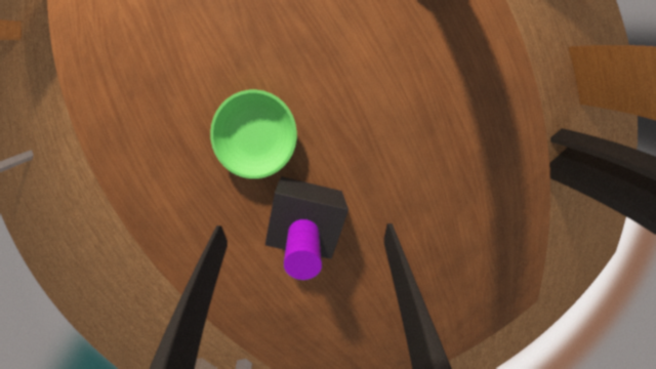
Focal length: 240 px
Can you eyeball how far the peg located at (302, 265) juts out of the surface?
5.1 cm
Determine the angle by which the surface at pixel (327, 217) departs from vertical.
90 degrees
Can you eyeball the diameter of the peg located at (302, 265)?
2.9 cm
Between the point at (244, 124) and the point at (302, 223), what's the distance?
11.9 cm
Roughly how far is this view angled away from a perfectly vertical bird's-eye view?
19 degrees
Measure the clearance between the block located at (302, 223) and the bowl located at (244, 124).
1.0 cm
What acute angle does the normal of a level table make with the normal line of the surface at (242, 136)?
0 degrees
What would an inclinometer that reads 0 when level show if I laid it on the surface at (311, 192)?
90 degrees
